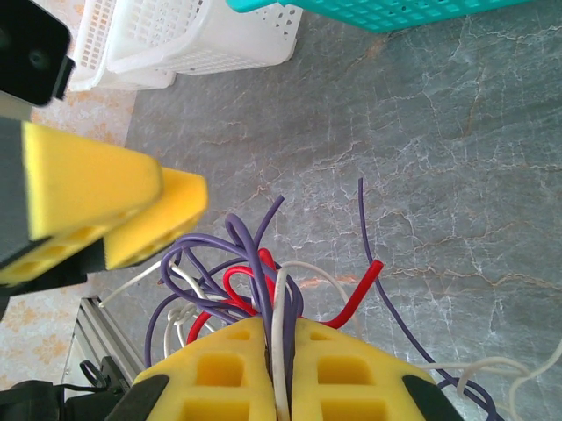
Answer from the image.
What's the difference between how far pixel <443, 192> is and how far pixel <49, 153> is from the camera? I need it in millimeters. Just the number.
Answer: 97
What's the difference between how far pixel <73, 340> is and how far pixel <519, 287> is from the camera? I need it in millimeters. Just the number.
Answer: 513
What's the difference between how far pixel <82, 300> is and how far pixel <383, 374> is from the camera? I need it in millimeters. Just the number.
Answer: 611
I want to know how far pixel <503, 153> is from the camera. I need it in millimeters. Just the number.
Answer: 175
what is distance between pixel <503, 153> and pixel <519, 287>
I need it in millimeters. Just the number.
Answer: 67
